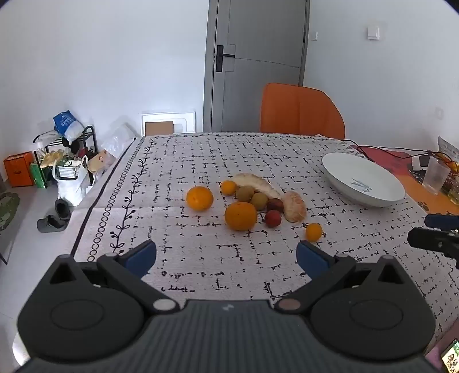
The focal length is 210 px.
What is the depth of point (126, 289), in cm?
6.4
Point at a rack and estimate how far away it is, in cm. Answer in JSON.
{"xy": [88, 132], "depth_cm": 151.8}
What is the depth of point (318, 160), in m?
0.504
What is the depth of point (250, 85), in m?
1.653
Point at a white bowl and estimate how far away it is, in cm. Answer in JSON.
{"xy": [369, 184], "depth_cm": 41.3}
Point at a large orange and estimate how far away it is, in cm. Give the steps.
Pixel: (200, 198)
Opposite edges: (186, 198), (213, 198)
Size in pixels = 213 - 186 = 27 px
Real size ~ 3.9 cm
Depth = focal length * real size / size in pixels = 210 * 3.9 / 27 = 30.3 cm
